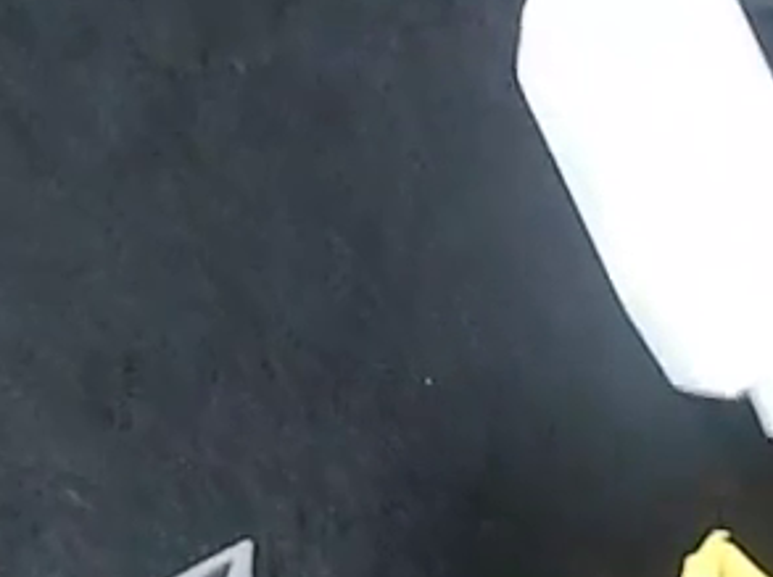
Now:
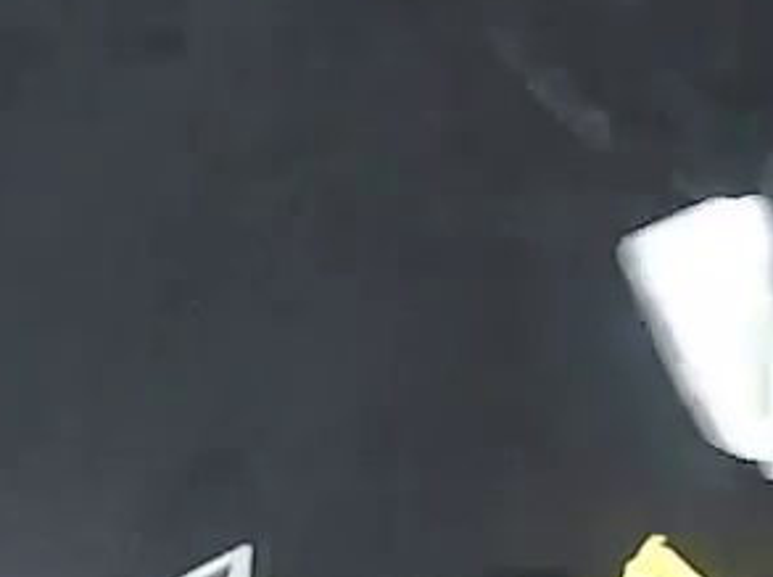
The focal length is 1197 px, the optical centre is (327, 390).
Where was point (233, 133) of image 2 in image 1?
out of view
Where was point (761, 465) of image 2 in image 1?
[748, 419]
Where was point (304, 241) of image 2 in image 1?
out of view
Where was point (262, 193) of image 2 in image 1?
out of view
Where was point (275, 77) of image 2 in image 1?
out of view
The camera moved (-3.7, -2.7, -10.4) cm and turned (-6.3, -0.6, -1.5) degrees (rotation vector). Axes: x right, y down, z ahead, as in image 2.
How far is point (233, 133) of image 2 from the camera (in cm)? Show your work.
In image 1: out of view, so can't triangulate
Depth ≈ 26.4 cm
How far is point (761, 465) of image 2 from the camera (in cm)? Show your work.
In image 1: (748, 419)
Lens distortion: small
Corrected for the turn = (748, 419) rotated by (6.3, 0.6, 1.5) degrees = (764, 298)
Disparity in y = 298 − 465 = -167 px
Pixels from centre = 298 − 390 = -92 px
Depth = (focal length × move down − pixels from centre × move ahead) ÷ disparity = (1197 × (-2.7) − (-92) × (-10.4)) ÷ (-167) = (-3231.9 − 956.8) ÷ (-167) = -4188.7 ÷ (-167) = 25.1 cm
